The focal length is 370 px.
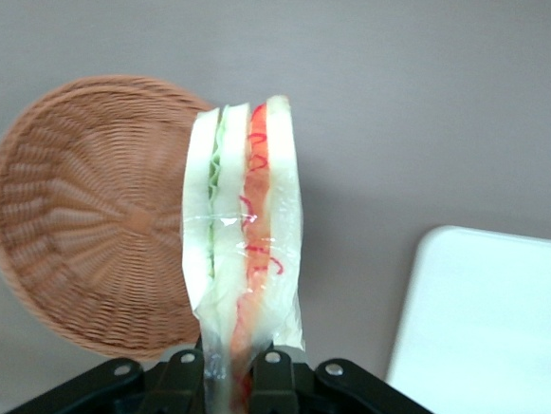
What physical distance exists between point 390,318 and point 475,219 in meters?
0.150

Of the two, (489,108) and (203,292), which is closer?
(203,292)

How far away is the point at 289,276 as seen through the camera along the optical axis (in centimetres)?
13.7

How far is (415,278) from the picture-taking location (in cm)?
42.5

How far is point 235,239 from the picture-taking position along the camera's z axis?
5.66 inches

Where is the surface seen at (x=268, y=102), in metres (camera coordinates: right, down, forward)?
(-0.003, -0.052, 0.183)

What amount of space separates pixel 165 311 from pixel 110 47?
29.7cm

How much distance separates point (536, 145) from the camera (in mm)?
398

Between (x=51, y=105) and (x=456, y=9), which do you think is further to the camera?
(x=456, y=9)

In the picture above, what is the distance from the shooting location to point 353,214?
41.6 cm

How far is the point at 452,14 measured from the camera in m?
0.373

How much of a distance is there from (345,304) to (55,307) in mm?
328

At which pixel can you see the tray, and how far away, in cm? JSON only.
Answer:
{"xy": [494, 328], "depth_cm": 43.7}

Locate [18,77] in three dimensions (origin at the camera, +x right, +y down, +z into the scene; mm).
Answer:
(-278, -140, 391)

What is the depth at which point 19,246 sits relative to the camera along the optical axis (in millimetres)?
387

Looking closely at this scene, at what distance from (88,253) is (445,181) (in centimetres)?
40.9

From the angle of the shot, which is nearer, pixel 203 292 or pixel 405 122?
pixel 203 292

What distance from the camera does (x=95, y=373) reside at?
0.350ft

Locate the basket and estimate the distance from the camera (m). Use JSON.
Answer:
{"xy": [86, 224], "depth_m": 0.410}
